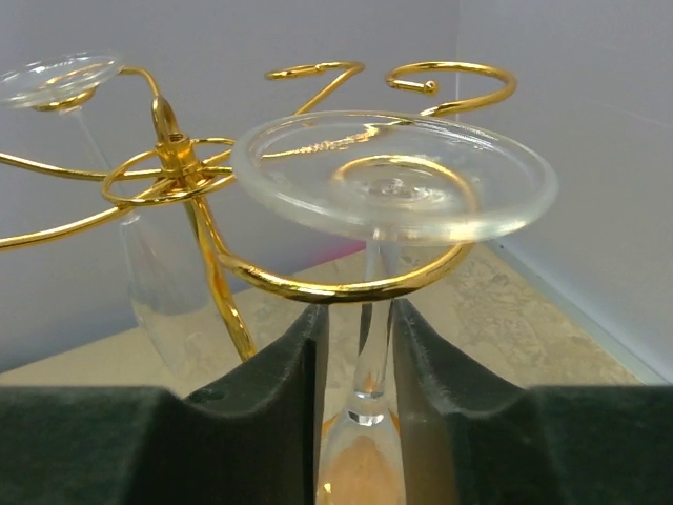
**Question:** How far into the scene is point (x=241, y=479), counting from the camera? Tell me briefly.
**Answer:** Estimated at 5.6 centimeters.

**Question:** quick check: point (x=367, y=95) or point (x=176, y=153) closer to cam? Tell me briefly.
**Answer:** The closer one is point (x=176, y=153).

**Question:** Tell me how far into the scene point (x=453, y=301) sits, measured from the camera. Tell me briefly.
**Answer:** About 54.9 centimeters.

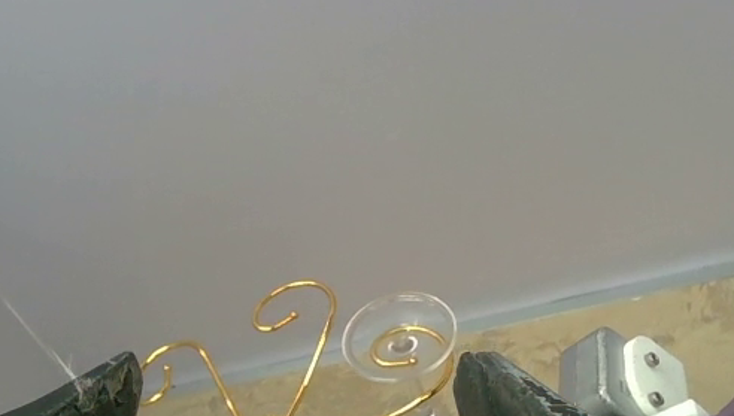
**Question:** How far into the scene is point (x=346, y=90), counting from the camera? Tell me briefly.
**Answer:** Estimated at 61.8 centimeters.

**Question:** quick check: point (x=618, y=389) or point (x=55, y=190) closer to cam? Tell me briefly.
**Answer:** The closer one is point (x=618, y=389).

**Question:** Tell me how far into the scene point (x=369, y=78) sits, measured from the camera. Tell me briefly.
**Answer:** About 61.1 centimeters.

